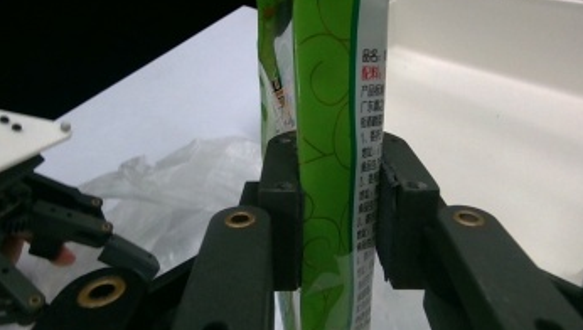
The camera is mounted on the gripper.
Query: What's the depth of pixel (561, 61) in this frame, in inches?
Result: About 11.8 in from the camera.
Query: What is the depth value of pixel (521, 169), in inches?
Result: It's roughly 10.9 in from the lens.
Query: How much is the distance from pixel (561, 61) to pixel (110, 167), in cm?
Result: Around 44.5 cm.
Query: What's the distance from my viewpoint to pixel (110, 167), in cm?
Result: 39.6 cm or so.
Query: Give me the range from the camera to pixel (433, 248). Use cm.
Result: I'd say 7.3 cm.
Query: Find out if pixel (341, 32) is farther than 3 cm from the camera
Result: Yes.
